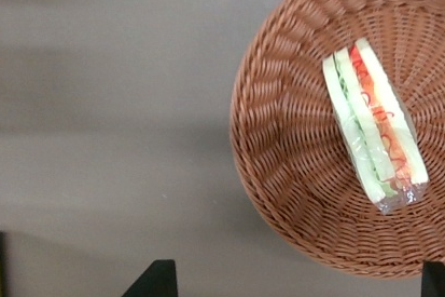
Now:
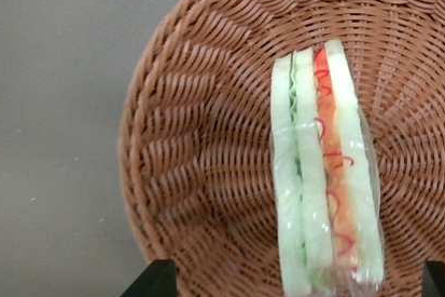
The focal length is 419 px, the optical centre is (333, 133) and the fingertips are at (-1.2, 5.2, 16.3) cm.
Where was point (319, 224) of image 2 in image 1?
[382, 152]
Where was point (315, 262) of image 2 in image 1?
[384, 177]
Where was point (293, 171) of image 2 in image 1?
[356, 127]
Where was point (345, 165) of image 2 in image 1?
[388, 117]
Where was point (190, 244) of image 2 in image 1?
[287, 201]
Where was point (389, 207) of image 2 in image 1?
[420, 149]
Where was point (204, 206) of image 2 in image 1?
[289, 175]
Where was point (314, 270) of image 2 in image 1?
[384, 182]
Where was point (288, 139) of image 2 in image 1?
[347, 110]
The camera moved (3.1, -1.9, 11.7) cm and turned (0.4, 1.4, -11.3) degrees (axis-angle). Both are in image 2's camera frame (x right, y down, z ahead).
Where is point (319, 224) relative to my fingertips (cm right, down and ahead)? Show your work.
Match in image 1: (382, 152)
Lens distortion: small
With the camera's turn undone = (382, 152) rotated by (-0.4, -1.4, 11.3) degrees = (367, 163)
Shift in y = 163 - 224 = -61 px
Pixels from centre = 163 - 133 = 30 px
Depth = (focal length * move down - pixels from centre * move ahead) / shift = (419 * (-1.9) - 30 * 11.7) / (-61) = (-796.1 - 351) / (-61) = -1147.1 / (-61) = 18.8 cm
Right of the camera = (x - centre x) * depth / focal length = (319 - 333) * 18.8 / 419 = -0.6 cm
Down from the camera = (y - centre y) * depth / focal length = (224 - 133) * 18.8 / 419 = 4.1 cm
Offset = (right, down, depth) - fingertips = (-0.6, 4.1, 18.8) - (-1.2, 5.2, 16.3) = (0.6, -1.1, 2.5) cm
Between the fingers? no
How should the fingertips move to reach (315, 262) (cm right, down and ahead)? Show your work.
Match in image 1: (384, 177)
Lens distortion: small
With the camera's turn undone = (384, 177) rotated by (-0.4, -1.4, 11.3) degrees = (364, 188)
Shift in y = 188 - 262 = -74 px
Pixels from centre = 188 - 133 = 55 px
Depth = (focal length * move down - pixels from centre * move ahead) / shift = (419 * (-1.9) - 55 * 11.7) / (-74) = (-796.1 - 643.5) / (-74) = -1439.6 / (-74) = 19.5 cm
Right of the camera = (x - centre x) * depth / focal length = (315 - 333) * 19.5 / 419 = -0.8 cm
Down from the camera = (y - centre y) * depth / focal length = (262 - 133) * 19.5 / 419 = 6.0 cm
Offset = (right, down, depth) - fingertips = (-0.8, 6.0, 19.5) - (-1.2, 5.2, 16.3) = (0.4, 0.8, 3.2) cm
Between the fingers? no
